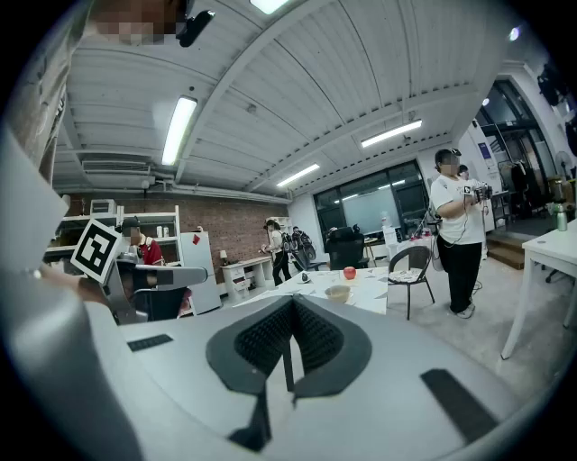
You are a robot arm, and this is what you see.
deeper of the surface at x=379, y=235 and the surface at x=335, y=215: The surface at x=335, y=215
deeper of the surface at x=314, y=223 and the surface at x=204, y=180: The surface at x=314, y=223
deeper of the surface at x=330, y=127 and the surface at x=303, y=193: The surface at x=303, y=193
the surface at x=278, y=189 camera depth: 4.7 m
the surface at x=204, y=180 distance from the surface at x=278, y=189: 2.4 m
